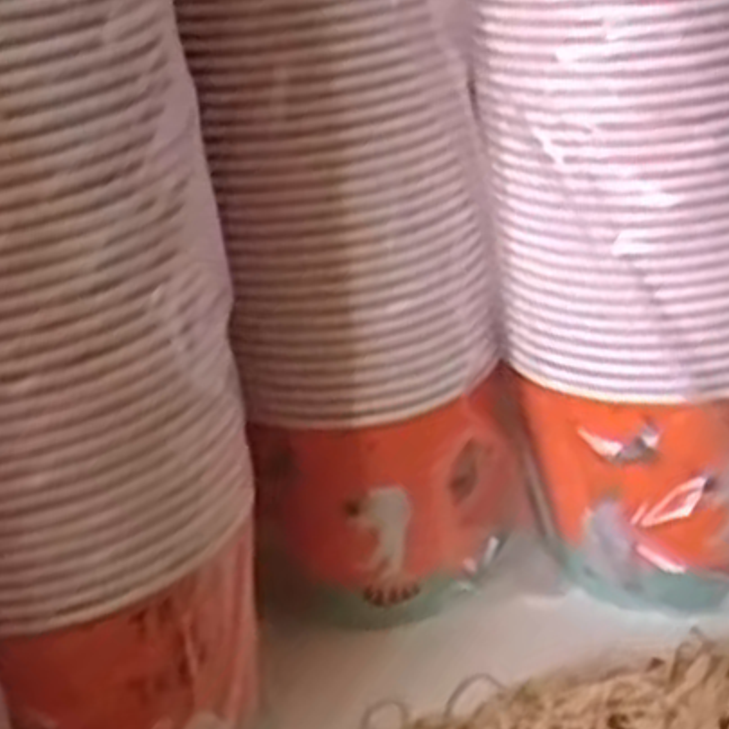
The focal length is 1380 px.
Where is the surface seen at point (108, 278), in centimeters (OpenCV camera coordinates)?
(-9.3, -3.2, 50.8)

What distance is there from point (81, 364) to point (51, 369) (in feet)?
0.04

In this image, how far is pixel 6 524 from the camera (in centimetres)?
52.7

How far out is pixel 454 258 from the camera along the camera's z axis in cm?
65.4

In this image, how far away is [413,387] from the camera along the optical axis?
667mm

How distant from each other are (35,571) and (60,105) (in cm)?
18.0

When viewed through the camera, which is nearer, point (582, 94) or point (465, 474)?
point (582, 94)

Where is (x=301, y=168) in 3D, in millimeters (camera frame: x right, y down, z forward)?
(-28, -89, 623)

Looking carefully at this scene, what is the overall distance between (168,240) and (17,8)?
0.337ft

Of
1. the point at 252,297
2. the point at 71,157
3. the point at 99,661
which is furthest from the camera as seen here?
the point at 252,297

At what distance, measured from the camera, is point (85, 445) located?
0.53 m

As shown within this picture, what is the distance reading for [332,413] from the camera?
2.201ft

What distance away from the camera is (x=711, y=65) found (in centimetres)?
59.5

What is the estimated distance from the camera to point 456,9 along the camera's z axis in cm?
62.1

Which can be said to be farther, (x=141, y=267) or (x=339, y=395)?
(x=339, y=395)

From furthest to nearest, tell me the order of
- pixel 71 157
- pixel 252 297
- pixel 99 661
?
pixel 252 297 → pixel 99 661 → pixel 71 157

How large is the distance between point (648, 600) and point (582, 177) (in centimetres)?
23.6

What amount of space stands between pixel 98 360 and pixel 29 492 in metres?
0.06

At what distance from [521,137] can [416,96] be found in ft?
0.17

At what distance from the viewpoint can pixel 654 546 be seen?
26.65 inches

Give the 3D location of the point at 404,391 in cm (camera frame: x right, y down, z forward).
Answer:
(1.9, 1.3, 66.7)

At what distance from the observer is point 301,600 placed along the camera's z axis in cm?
73.5

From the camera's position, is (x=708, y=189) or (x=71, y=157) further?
(x=708, y=189)
